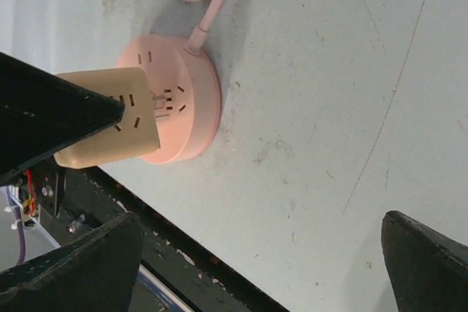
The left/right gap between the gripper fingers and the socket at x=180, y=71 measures 5.8 centimetres left.
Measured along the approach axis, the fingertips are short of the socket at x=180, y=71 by 15.8 centimetres.
